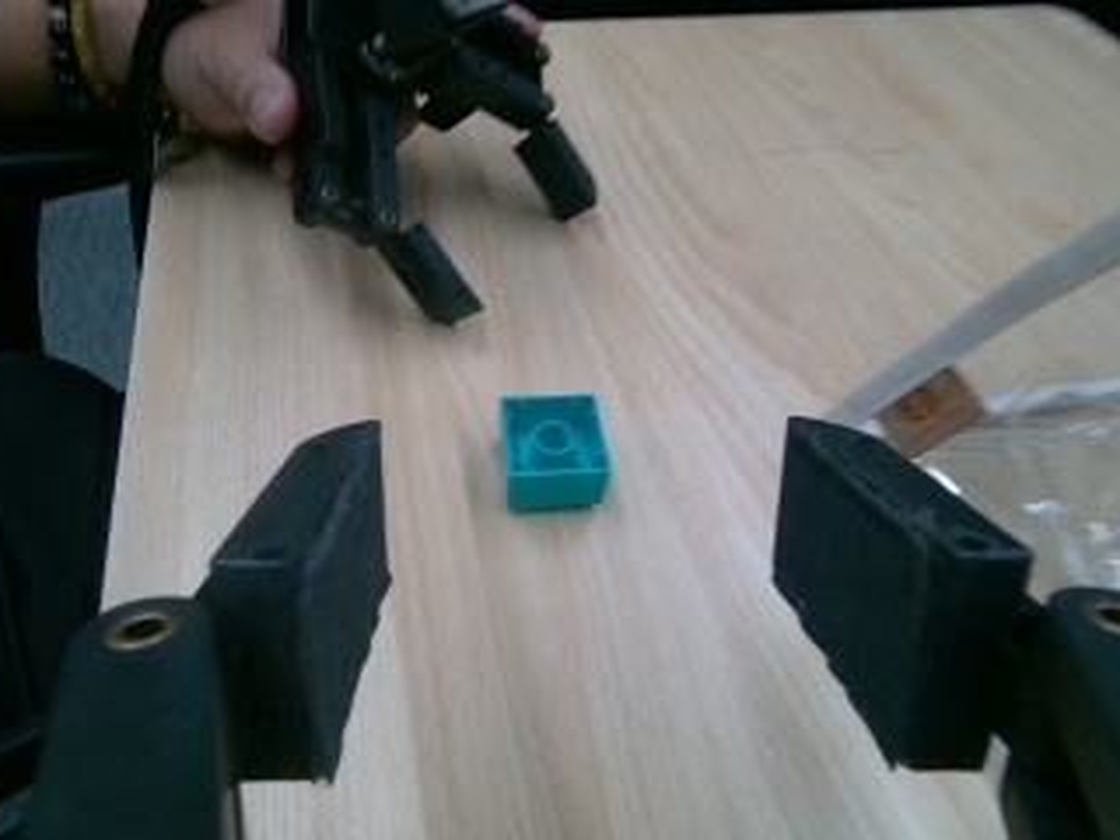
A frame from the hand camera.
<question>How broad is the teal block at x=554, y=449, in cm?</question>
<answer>3.3</answer>
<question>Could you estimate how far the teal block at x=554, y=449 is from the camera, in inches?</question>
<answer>9.7</answer>
